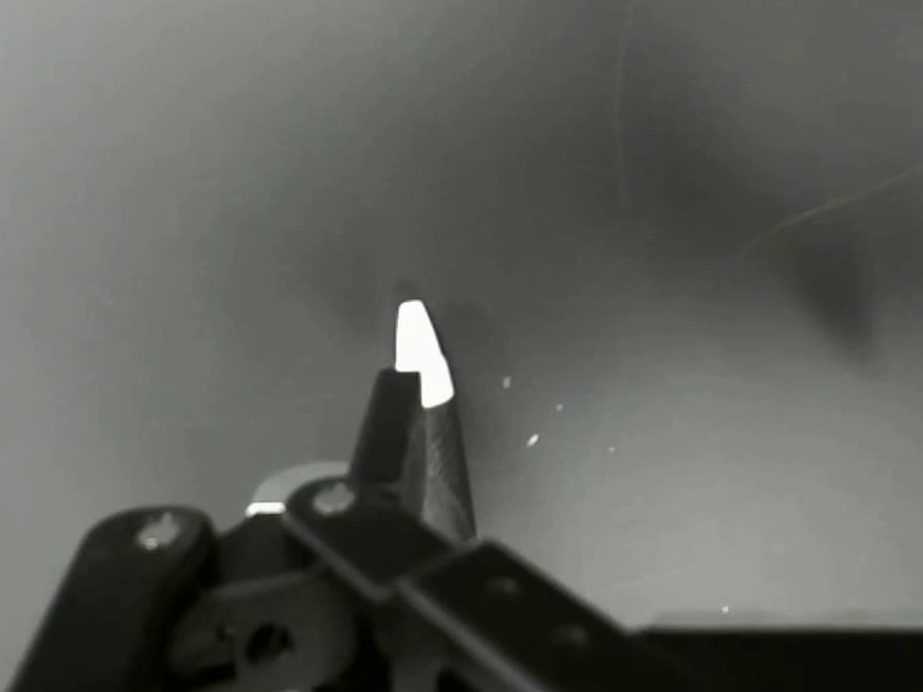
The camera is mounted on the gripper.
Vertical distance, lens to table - 185 mm
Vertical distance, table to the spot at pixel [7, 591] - 0 mm
